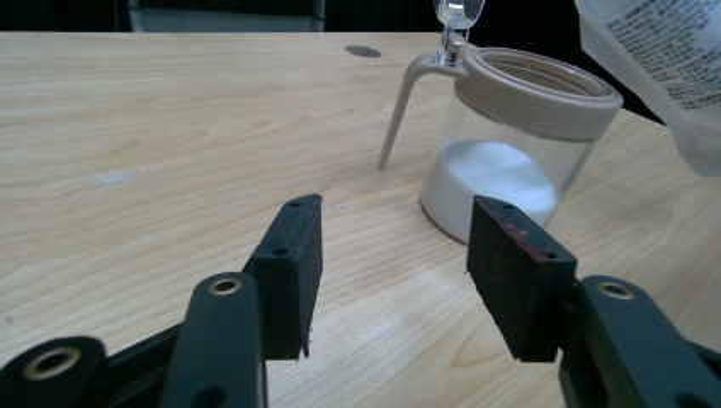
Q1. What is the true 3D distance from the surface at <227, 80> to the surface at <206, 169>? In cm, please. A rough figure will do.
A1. 15 cm

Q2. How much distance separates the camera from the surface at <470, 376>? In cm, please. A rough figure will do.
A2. 15 cm

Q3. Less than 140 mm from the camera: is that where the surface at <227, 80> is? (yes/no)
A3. no

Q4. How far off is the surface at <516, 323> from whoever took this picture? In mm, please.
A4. 78 mm

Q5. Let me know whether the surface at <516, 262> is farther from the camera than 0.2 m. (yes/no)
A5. no

